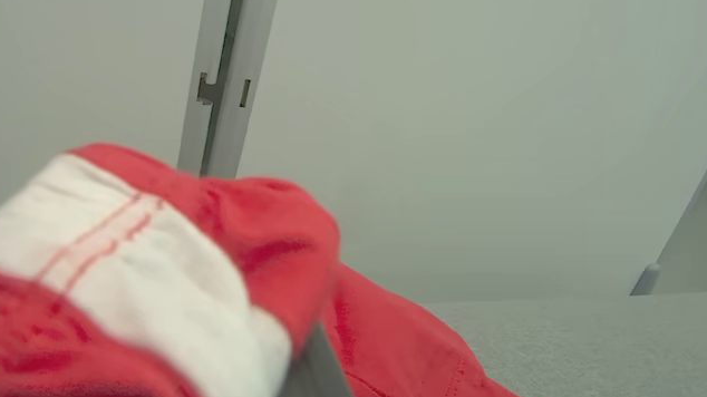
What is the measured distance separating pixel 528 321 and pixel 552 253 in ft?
1.720

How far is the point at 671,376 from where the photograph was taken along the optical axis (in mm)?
563

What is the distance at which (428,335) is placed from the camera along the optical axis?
348 mm

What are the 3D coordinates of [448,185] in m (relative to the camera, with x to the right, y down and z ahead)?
(0.138, -0.020, 0.885)

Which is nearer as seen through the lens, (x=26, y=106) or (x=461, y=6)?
(x=26, y=106)

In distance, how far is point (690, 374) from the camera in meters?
0.574

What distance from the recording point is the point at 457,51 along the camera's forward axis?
781 millimetres

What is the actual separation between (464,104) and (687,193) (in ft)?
1.972

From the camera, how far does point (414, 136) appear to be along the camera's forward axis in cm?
81.0

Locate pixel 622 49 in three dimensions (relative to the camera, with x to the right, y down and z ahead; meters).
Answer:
(0.399, -0.228, 0.934)

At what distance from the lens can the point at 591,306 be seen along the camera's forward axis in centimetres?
67.4

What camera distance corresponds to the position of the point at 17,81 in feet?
1.669

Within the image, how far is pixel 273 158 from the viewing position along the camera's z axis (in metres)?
0.712

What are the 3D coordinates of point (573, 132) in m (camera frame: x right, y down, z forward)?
(0.339, -0.107, 0.967)

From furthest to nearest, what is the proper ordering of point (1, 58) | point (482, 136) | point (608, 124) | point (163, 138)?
point (608, 124) → point (482, 136) → point (163, 138) → point (1, 58)

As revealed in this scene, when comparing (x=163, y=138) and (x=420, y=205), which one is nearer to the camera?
(x=163, y=138)

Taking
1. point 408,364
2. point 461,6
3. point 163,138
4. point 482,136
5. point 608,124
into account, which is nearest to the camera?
point 408,364

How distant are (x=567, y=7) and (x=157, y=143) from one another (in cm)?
60.2

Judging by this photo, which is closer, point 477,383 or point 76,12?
point 477,383

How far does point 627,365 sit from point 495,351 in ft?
0.416

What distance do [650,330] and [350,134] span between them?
387 mm

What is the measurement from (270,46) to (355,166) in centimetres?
21.9

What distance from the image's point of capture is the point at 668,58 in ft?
3.270
